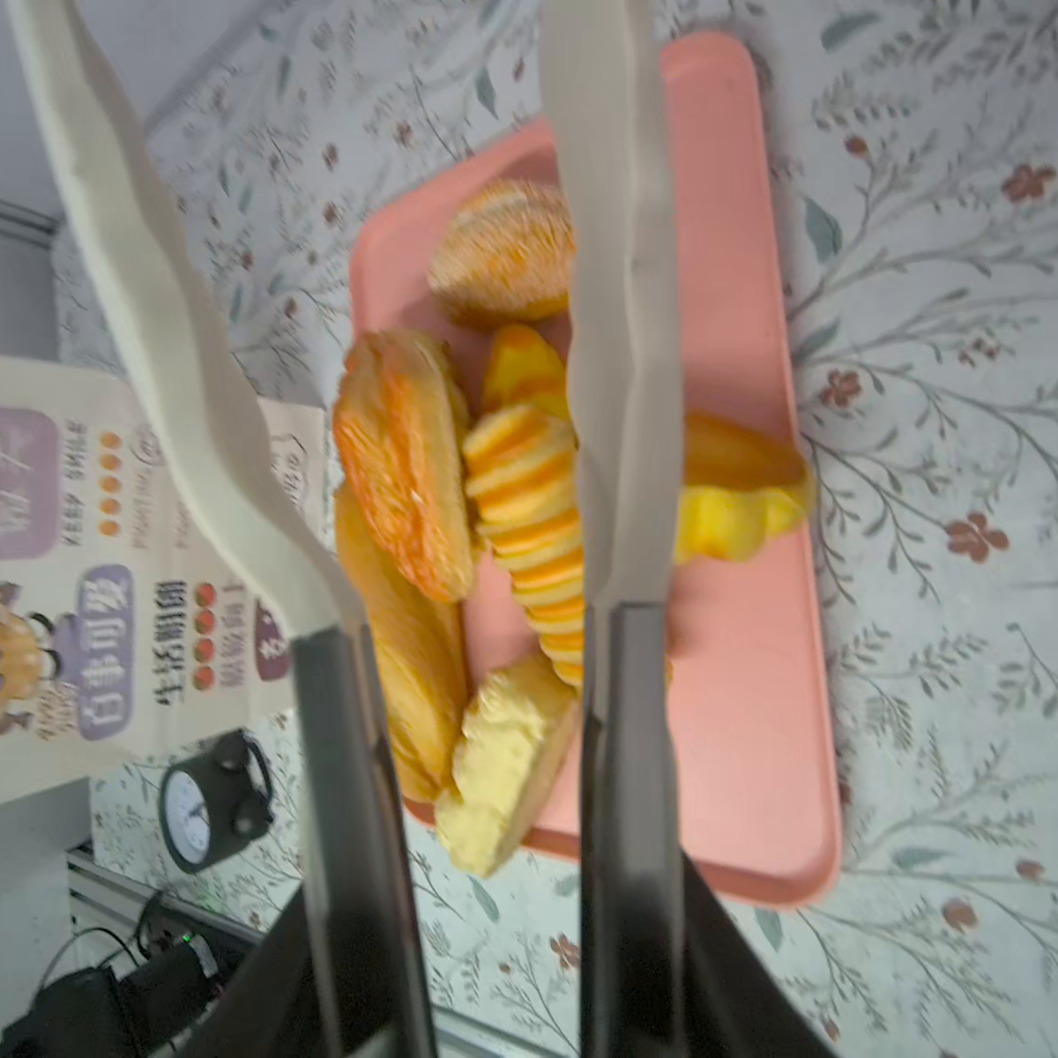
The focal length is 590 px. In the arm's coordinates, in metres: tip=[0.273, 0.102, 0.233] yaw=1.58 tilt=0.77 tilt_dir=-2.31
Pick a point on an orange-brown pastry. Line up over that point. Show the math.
Orange-brown pastry: at (401, 416)
Spot straight below the gripper: (772, 644)
Offset right in the image ≈ -0.120 m
Offset up in the image ≈ 0.094 m
Image right, in the arm's axes = (cos(yaw), sin(yaw)) = (cos(1.58), sin(1.58)) = (-0.009, 1.000)
Image up, in the arm's axes = (-sin(yaw), cos(yaw)) = (-1.000, -0.009)
Move = offset right * image right + offset up * image up = -0.120 * (-0.009, 1.000) + 0.094 * (-1.000, -0.009) = (-0.093, -0.121) m
Target = tip + move = (0.273, 0.102) + (-0.093, -0.121) = (0.180, -0.019) m
Distance to move = sqrt((-0.093)^2 + (-0.121)^2) = 0.153 m
Lined up before moving (within 0.02 m)? 0.153 >= 0.02, so no
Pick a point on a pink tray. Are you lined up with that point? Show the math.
Pink tray: at (748, 696)
Spot straight below the gripper: (772, 644)
Offset right in the image ≈ -0.010 m
Offset up in the image ≈ -0.024 m
Image right, in the arm's axes = (cos(yaw), sin(yaw)) = (cos(1.58), sin(1.58)) = (-0.009, 1.000)
Image up, in the arm's axes = (-sin(yaw), cos(yaw)) = (-1.000, -0.009)
Move = offset right * image right + offset up * image up = -0.010 * (-0.009, 1.000) + (-0.024) * (-1.000, -0.009) = (0.024, -0.010) m
Target = tip + move = (0.273, 0.102) + (0.024, -0.010) = (0.297, 0.092) m
Distance to move = sqrt(0.024^2 + (-0.010)^2) = 0.026 m
Lined up (within 0.02 m)? 0.026 >= 0.02, so no
